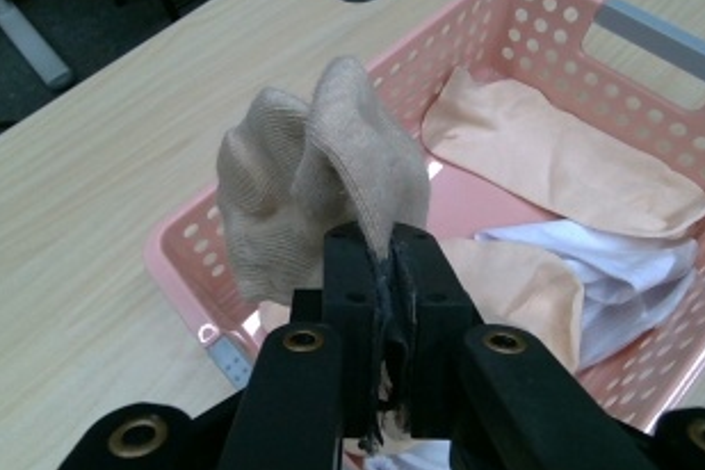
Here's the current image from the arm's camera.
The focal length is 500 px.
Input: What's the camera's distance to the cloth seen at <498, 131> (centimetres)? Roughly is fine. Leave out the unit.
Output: 34
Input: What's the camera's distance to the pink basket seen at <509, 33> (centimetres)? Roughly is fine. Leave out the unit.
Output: 34
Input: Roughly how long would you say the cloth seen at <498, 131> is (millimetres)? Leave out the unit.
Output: 171
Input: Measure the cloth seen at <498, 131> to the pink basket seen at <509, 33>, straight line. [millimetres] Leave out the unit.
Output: 69
